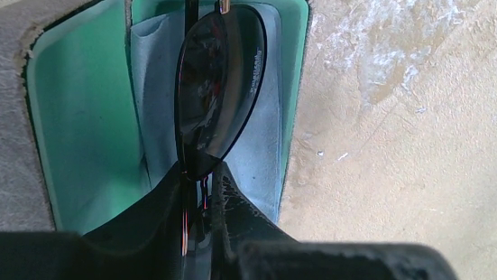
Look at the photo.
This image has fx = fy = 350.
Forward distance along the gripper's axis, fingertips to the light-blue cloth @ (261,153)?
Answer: 1.1cm
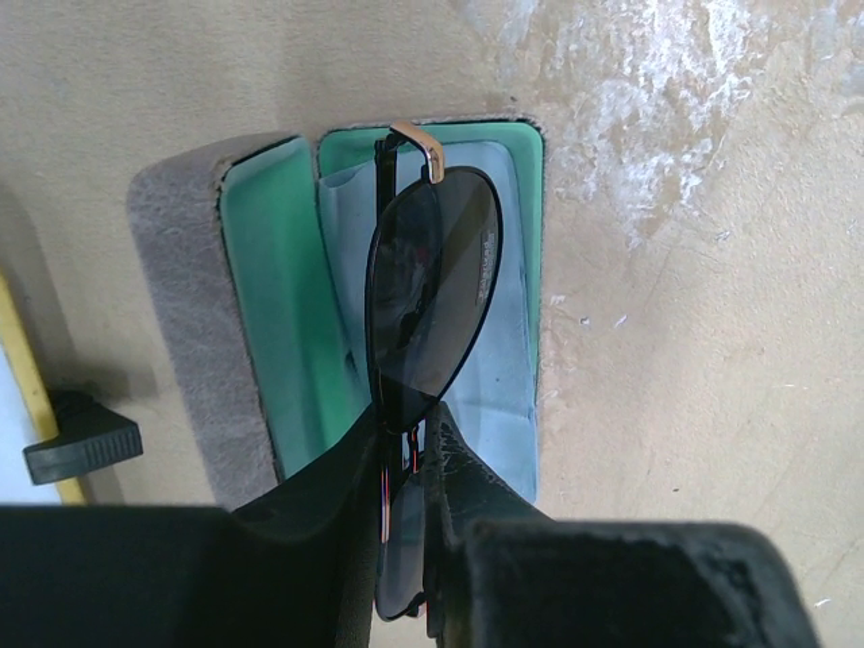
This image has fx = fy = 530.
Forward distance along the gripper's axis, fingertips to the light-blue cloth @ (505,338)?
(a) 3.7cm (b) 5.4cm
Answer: a
